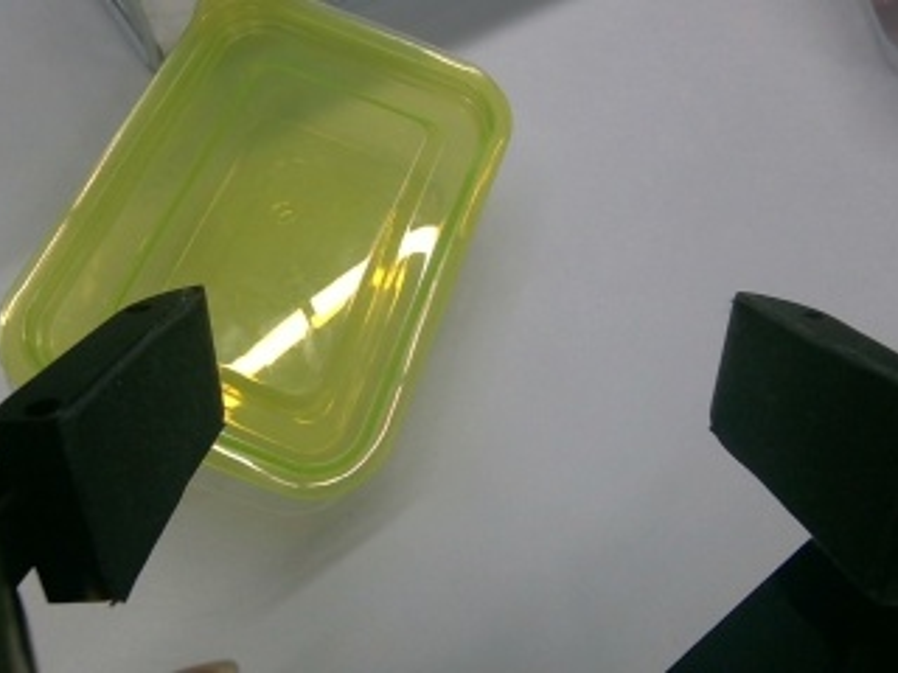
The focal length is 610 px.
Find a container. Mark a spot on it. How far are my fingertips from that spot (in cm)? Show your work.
Where the fingertips would meet: at (480, 347), depth ≈ 11.2 cm
Container: at (282, 239), depth ≈ 21.2 cm
Forward = object depth − fingertip depth = 21.2 − 11.2 = 10.0 cm
Right of the fingertips ≈ -6.0 cm
Down from the fingertips ≈ -3.6 cm
Distance = √(forward² + right² + down²) = √(10.0² + (-6.0)² + (-3.6)²) = 12.2 cm
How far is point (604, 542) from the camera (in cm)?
21.0
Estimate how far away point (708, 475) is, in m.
0.223
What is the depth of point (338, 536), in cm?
19.8
